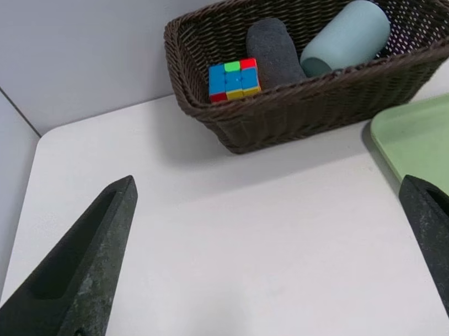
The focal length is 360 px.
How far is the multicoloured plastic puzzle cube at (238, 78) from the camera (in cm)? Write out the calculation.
Actual size: about 5.4 cm
Endpoints: (209, 84), (257, 75)
Size in pixels = sqrt((257 - 209)^2 + (84 - 75)^2) = 49 px
Depth = focal length * actual size / size in pixels = 360 * 5.4 / 49 = 39.7 cm
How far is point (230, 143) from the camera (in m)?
0.41
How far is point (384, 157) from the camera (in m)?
0.38
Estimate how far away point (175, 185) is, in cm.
41.5
